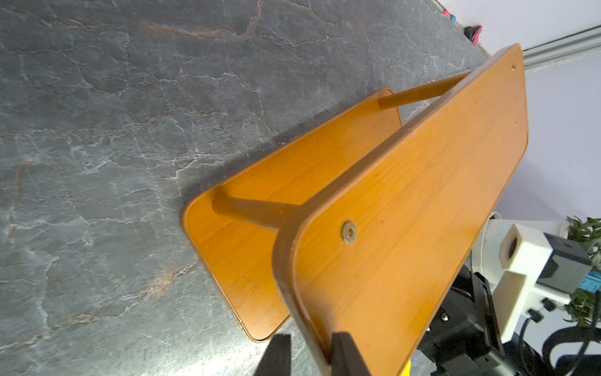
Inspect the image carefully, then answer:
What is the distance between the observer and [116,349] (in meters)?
0.172

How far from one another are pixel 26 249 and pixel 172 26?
0.161m

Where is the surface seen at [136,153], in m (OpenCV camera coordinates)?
(-0.111, -0.022, 0.180)

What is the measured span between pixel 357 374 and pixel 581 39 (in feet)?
2.651

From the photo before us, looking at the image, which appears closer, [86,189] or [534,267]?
[86,189]

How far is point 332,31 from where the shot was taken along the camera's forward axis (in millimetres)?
290

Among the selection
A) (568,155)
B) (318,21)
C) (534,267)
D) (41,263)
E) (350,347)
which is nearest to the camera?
(350,347)

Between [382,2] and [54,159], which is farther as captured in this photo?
[382,2]

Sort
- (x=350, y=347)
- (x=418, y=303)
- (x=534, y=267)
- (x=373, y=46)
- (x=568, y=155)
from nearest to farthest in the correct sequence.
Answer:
(x=350, y=347), (x=418, y=303), (x=534, y=267), (x=373, y=46), (x=568, y=155)

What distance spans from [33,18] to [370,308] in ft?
0.747

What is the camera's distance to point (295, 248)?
8.4cm

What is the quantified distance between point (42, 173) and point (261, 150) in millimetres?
143

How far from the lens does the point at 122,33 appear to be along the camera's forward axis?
0.579 ft

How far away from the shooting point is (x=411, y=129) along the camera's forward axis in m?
0.128

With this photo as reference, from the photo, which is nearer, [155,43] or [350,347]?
[350,347]

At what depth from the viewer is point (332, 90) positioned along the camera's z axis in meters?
0.290

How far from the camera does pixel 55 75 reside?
157 millimetres

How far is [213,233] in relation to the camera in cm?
20.3

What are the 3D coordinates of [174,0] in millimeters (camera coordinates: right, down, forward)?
(-91, -126, 196)

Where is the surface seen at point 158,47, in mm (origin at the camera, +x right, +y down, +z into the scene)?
(-99, -92, 189)

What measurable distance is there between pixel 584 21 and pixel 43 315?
870 mm

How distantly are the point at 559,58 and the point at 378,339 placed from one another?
78.3 centimetres

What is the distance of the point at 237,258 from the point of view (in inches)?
8.46
